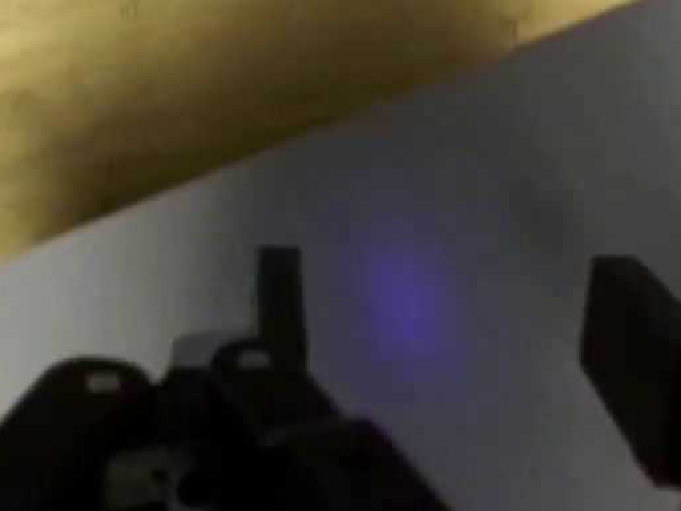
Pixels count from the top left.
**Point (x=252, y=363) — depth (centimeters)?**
12.3

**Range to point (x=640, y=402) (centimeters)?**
14.9

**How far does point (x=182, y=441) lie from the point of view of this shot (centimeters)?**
11.5

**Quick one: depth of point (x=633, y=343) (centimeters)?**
15.2

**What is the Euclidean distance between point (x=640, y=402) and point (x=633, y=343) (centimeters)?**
0.9

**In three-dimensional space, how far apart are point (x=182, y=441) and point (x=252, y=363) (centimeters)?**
1.4

